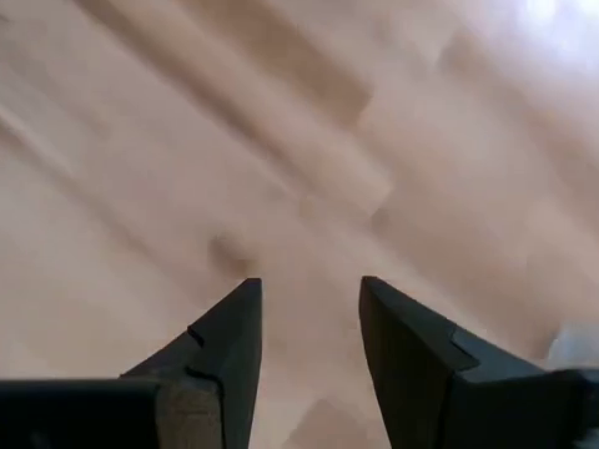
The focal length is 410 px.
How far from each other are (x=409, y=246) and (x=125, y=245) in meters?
0.185

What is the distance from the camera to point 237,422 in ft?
0.230

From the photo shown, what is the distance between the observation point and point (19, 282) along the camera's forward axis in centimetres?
23.4

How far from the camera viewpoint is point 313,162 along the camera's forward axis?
271 mm

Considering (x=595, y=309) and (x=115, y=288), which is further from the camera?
(x=595, y=309)

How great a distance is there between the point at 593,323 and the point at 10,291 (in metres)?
0.384

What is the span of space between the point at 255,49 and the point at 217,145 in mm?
72

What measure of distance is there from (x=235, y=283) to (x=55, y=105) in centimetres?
16.2

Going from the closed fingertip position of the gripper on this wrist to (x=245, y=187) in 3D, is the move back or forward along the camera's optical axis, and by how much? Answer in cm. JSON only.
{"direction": "forward", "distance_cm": 15.2}

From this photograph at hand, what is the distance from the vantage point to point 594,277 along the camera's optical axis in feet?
0.966

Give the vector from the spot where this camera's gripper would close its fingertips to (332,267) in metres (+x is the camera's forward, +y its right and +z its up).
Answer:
(0.156, 0.017, -0.009)

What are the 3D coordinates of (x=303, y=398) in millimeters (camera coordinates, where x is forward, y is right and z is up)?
(254, 2, -109)

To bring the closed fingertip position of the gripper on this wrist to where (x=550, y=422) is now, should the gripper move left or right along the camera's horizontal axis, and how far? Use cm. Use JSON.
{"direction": "right", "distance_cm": 2.2}

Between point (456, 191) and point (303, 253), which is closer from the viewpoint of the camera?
point (303, 253)

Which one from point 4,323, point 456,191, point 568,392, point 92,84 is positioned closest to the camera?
point 568,392

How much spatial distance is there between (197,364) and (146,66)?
250 mm

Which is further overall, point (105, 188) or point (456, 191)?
point (456, 191)

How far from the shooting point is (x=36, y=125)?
0.803ft

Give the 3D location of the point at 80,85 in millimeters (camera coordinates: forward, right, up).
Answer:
(252, -141, 90)

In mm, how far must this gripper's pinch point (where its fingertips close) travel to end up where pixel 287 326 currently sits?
155

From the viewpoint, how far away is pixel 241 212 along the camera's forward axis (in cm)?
26.0

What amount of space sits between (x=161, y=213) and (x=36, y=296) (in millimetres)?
89

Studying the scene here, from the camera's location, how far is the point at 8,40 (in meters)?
0.247

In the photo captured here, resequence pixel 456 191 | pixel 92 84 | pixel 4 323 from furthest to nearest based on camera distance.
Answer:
pixel 456 191 → pixel 92 84 → pixel 4 323

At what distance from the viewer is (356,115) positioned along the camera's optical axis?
0.916 ft

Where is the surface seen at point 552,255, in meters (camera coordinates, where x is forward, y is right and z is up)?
(0.291, 0.176, -0.021)

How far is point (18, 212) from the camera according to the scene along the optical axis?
0.238 metres
